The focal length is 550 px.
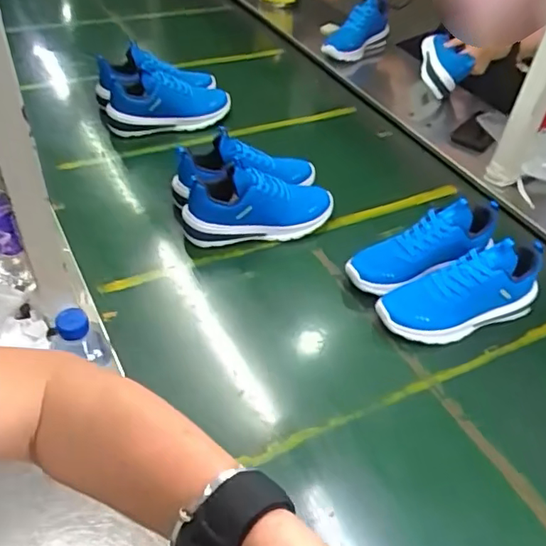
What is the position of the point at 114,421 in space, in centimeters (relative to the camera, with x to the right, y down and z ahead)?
(-8.2, 7.7, 28.3)

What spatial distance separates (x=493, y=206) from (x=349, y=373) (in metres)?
0.348

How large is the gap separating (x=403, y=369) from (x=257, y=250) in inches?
11.88

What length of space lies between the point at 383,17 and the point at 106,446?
133.7cm

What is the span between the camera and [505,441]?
0.849m

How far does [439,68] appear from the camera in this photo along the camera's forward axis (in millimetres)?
1201

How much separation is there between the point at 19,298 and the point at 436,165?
0.863m

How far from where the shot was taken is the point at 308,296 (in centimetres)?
85.2

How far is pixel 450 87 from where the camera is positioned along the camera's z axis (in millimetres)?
1244

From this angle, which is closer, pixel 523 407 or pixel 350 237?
pixel 523 407

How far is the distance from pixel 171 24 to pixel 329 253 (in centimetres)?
84.8

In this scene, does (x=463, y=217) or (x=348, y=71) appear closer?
(x=463, y=217)

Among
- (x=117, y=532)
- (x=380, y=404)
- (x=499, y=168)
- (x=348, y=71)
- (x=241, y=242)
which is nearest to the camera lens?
(x=117, y=532)

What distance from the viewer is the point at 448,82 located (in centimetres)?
122.6

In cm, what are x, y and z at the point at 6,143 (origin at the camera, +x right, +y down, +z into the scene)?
(-25.5, -12.3, 52.1)

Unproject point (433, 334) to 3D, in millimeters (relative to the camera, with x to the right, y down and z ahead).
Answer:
(231, 89, 786)

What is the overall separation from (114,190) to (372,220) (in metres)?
0.481

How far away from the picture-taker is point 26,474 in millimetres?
577

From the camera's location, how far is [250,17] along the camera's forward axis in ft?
4.682

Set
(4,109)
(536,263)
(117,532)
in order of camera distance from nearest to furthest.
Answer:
(4,109) < (117,532) < (536,263)

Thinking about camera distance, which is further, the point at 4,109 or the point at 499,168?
the point at 499,168

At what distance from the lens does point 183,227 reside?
90.7 cm

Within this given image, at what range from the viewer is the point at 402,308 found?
2.590 ft
